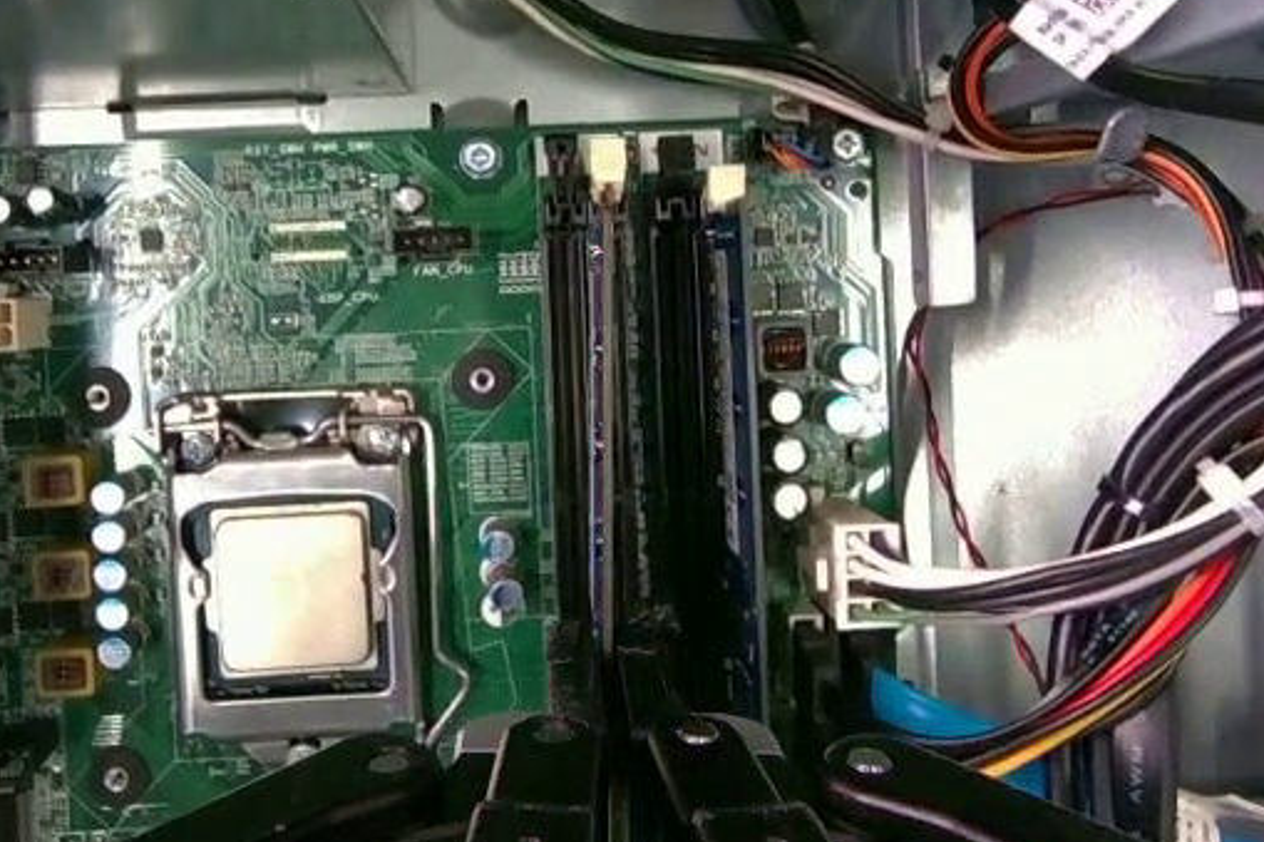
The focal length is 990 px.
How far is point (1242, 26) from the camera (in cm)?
11.2
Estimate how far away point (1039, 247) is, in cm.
21.3
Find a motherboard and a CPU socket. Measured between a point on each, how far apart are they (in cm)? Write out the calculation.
Motherboard: at (187, 463), depth ≈ 19.0 cm
CPU socket: at (291, 480), depth ≈ 18.9 cm
Difference across the image ≈ 2.1 cm
Depth difference = 19.0 - 18.9 = 0.1 cm
Distance = √(difference across the image² + depth difference²) = √(2.1² + 0.1²) = 2.1 cm
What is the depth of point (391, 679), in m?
0.189
